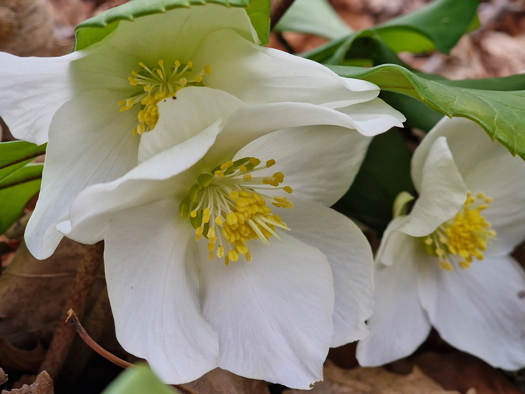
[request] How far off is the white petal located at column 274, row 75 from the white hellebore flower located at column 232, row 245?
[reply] 1.7 in.
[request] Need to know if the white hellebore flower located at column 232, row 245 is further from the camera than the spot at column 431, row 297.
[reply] No.
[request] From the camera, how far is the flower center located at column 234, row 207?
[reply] 6.1 in.
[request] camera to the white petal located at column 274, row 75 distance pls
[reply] 5.7 in.
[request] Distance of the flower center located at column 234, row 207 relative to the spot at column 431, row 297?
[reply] 2.8 in.
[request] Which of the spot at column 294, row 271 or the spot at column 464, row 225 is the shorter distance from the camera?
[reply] The spot at column 294, row 271.
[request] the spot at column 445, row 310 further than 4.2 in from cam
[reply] Yes.
